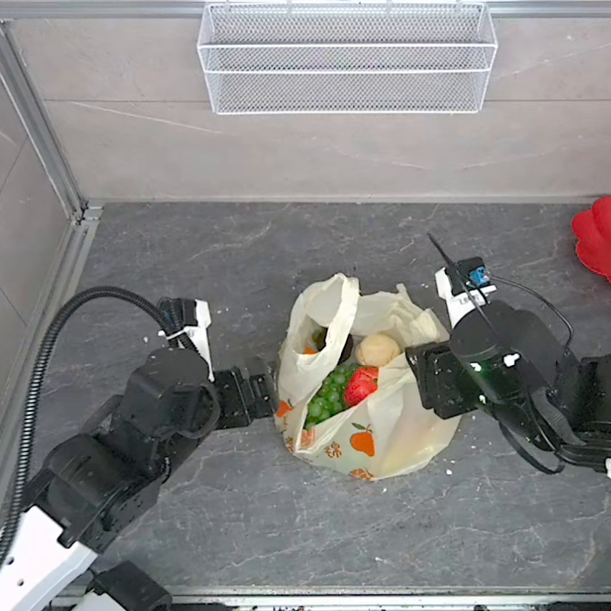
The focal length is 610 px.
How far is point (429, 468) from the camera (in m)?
0.887
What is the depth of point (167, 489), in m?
0.870
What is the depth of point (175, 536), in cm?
83.2
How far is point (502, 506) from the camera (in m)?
0.858
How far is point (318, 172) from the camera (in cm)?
121.4
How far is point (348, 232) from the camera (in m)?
1.184
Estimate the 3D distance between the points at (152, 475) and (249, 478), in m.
0.392
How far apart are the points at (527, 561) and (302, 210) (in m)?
0.723
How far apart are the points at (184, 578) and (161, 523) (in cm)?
7.9
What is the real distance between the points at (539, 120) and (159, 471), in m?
0.899
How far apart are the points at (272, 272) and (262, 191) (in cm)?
20.2
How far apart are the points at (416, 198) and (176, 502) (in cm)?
71.8
